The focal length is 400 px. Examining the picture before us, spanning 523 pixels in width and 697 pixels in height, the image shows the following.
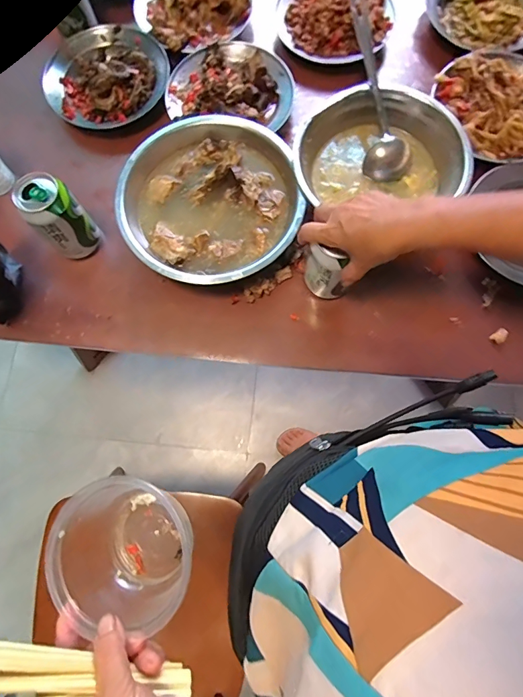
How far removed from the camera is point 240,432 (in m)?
1.26

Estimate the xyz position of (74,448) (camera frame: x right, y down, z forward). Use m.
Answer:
(-0.589, 0.316, 1.266)

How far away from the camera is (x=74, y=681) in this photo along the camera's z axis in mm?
279

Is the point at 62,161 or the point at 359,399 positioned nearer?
the point at 62,161

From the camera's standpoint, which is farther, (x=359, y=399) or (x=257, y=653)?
(x=359, y=399)

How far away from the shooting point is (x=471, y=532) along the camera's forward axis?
0.600 ft

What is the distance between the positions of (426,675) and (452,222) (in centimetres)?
31.2

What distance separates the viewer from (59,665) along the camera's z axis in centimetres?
28.1

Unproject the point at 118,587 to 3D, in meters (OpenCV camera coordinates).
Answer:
(-0.124, 0.207, 0.349)

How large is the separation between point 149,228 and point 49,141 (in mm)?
232

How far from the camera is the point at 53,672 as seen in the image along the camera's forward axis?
27.7 centimetres

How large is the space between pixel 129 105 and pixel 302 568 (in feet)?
2.17

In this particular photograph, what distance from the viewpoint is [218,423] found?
4.206 ft

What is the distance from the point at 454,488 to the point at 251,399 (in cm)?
106.5

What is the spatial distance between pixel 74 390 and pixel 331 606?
1245 millimetres

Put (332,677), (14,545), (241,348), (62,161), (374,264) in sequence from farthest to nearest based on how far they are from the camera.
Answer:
1. (14,545)
2. (62,161)
3. (241,348)
4. (374,264)
5. (332,677)

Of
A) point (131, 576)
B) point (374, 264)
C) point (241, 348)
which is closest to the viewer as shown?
point (131, 576)

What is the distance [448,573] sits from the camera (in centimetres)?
17.7

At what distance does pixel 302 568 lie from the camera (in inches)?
10.09

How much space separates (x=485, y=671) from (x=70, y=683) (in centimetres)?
27.4

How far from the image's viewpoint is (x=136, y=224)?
541mm

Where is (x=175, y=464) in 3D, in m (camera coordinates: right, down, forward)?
(-0.266, 0.357, 1.238)

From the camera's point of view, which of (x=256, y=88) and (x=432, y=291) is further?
(x=256, y=88)
